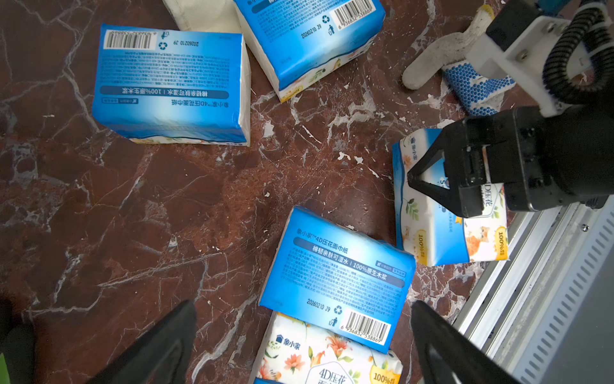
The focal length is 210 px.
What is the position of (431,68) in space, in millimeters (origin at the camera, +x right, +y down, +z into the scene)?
(173, -158, 295)

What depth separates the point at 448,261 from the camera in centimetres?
21.3

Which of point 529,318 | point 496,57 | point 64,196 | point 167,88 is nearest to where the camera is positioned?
point 496,57

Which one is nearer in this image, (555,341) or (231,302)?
(231,302)

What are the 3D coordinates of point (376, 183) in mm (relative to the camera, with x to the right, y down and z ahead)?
(93, -9, 285)

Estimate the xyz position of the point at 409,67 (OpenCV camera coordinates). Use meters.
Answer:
(0.142, -0.158, 0.294)

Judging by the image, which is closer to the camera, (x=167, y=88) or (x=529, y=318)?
(x=167, y=88)

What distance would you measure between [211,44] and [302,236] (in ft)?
0.630

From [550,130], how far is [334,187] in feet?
0.619

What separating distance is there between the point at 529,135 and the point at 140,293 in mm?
387

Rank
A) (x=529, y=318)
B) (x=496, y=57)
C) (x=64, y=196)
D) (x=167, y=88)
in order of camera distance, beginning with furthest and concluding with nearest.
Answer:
(x=529, y=318) > (x=64, y=196) > (x=167, y=88) > (x=496, y=57)

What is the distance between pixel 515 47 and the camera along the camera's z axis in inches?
6.10

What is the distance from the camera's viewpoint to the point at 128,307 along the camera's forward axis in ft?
0.815

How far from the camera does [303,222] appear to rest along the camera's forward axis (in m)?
0.201

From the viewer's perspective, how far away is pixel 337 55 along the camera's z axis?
241 mm

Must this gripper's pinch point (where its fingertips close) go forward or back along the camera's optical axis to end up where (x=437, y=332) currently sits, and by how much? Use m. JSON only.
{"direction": "back", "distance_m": 0.018}

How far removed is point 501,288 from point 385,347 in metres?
0.208

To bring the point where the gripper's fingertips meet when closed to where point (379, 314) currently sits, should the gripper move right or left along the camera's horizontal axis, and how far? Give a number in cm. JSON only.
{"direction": "right", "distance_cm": 6.9}

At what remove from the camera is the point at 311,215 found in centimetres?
20.7

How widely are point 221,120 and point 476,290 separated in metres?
0.373

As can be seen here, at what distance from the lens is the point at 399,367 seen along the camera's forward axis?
0.207 m

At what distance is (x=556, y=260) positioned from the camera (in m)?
0.297

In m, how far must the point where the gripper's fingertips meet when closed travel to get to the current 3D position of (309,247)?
0.104

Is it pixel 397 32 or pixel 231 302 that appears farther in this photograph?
pixel 397 32

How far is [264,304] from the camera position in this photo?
19.7 cm

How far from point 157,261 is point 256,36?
258 millimetres

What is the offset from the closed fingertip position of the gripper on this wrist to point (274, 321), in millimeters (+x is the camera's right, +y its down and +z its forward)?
(-29, 62, 103)
